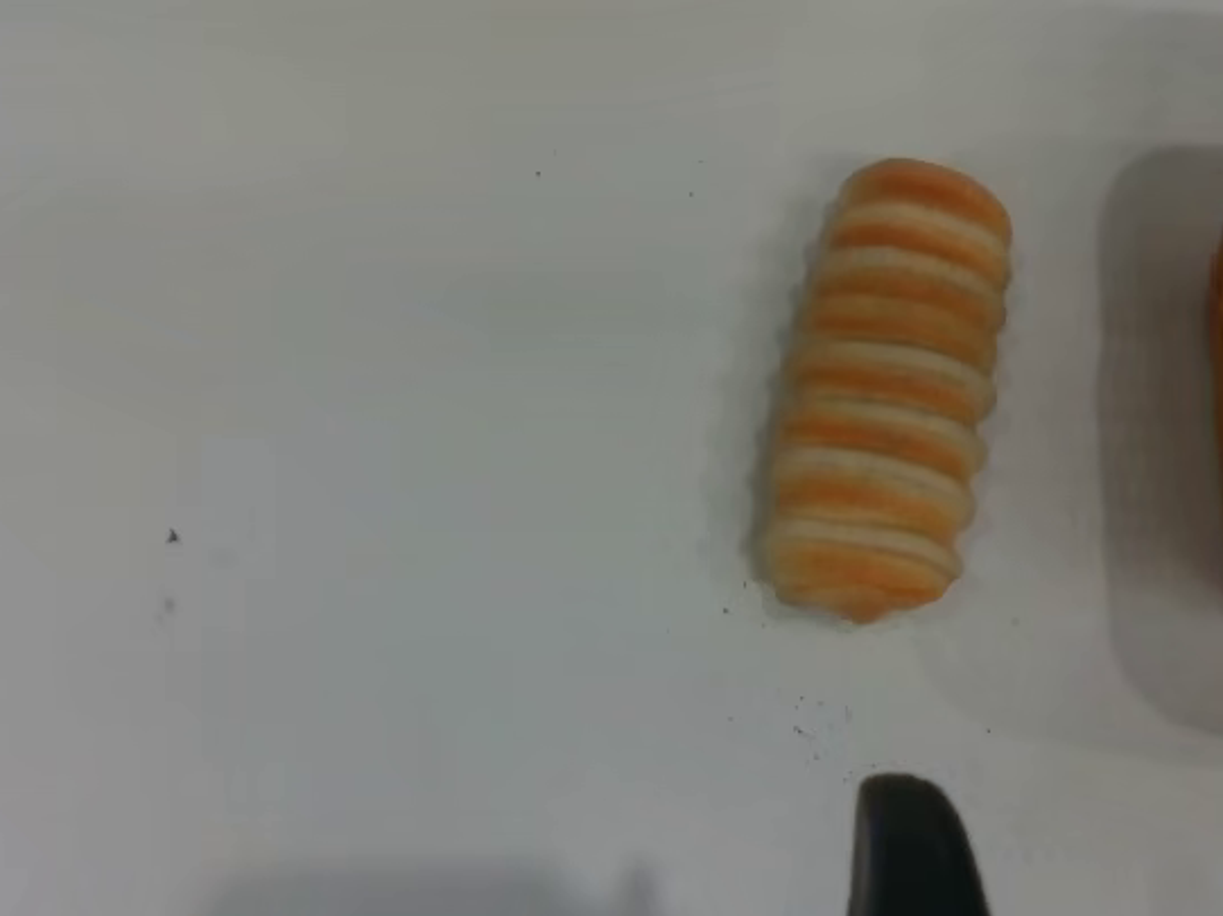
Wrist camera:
Q: How big is the bread along its longest side?
1: 23.9 in 2: 11.8 in 3: 5.8 in
A: 3
Q: How wide should I open the fingers to get around the bread?
1: 2.6 in 2: 4.3 in
A: 1
